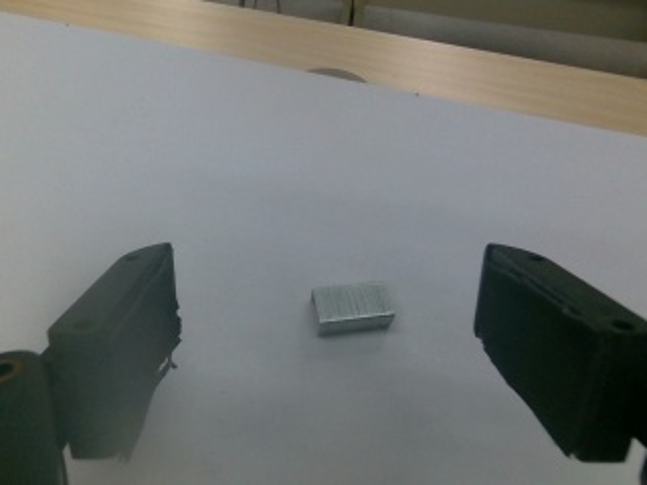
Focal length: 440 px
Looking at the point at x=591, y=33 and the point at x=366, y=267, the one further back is the point at x=591, y=33.
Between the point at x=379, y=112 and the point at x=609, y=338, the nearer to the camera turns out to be the point at x=609, y=338.
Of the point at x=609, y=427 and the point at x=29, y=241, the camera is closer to the point at x=609, y=427.
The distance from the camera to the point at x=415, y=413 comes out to 12.7 cm.
